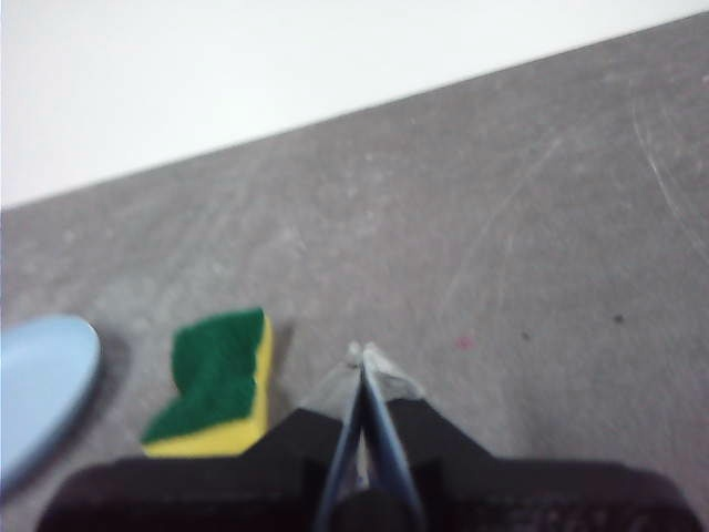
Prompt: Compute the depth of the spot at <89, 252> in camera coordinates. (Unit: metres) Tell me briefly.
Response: Somewhere near 0.61 m.

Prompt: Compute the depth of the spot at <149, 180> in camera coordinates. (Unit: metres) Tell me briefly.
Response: Somewhere near 0.79 m.

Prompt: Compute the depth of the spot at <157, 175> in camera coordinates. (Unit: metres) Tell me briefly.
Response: Somewhere near 0.80 m.

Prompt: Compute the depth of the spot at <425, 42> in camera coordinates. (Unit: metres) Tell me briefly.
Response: Somewhere near 0.71 m.

